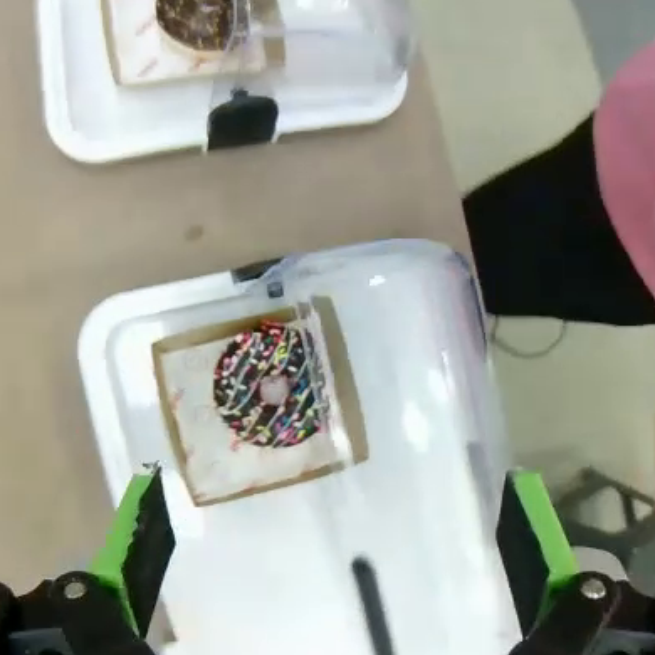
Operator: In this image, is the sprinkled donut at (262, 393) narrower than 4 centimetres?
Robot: No
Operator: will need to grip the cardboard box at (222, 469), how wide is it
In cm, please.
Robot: 14.9 centimetres
